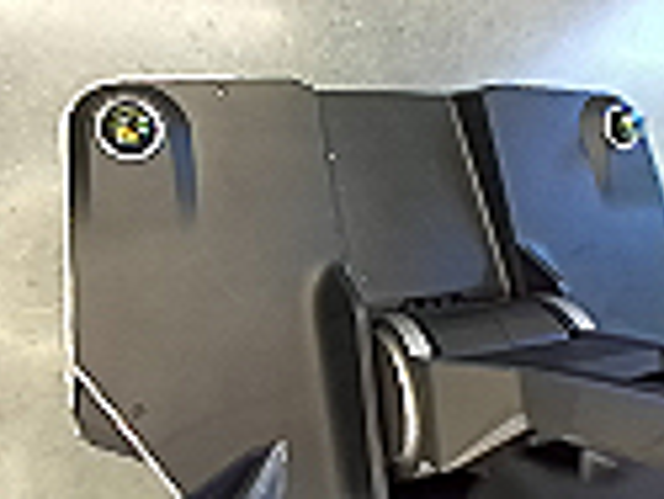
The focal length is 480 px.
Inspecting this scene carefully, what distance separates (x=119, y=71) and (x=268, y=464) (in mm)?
745

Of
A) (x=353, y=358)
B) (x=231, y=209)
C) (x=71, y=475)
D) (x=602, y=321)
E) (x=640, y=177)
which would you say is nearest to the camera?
(x=353, y=358)

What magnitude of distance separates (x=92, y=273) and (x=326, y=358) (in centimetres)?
20.6

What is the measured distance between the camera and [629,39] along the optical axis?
3.282ft

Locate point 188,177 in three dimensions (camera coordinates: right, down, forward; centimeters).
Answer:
(-12.7, -6.4, 43.6)

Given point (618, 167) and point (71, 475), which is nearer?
point (618, 167)

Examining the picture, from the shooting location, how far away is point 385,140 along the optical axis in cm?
54.2

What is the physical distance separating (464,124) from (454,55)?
0.38m

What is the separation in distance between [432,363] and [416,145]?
0.959 ft

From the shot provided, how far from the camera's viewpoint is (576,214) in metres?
0.54

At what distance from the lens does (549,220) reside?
0.53 m

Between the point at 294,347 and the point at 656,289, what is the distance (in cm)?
43.6

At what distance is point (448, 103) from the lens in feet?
1.91

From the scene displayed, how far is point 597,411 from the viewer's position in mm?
266

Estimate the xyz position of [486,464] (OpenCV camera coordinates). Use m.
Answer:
(0.106, 0.148, 0.326)

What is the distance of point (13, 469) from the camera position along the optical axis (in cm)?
65.7

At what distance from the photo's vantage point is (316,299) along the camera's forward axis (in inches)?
16.84

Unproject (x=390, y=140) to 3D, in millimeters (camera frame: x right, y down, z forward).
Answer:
(67, -124, 544)

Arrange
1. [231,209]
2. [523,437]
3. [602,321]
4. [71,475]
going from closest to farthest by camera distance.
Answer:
[523,437], [231,209], [602,321], [71,475]

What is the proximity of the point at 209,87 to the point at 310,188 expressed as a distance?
0.13 metres

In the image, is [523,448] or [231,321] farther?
[231,321]

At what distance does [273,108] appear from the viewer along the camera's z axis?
468 mm

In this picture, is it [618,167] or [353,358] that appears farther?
[618,167]
